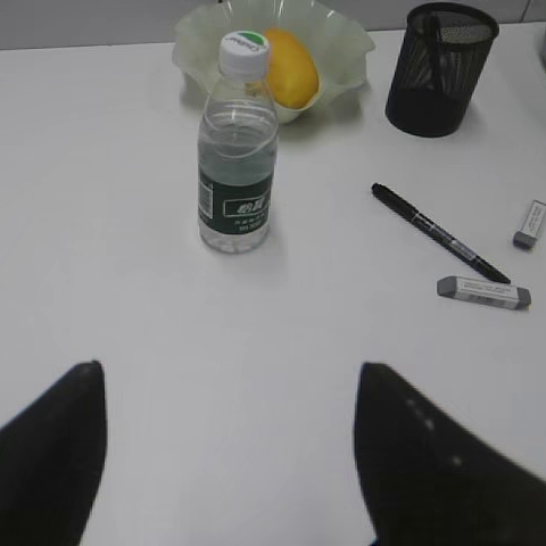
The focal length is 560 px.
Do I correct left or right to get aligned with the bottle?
right
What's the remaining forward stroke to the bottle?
28.4 cm
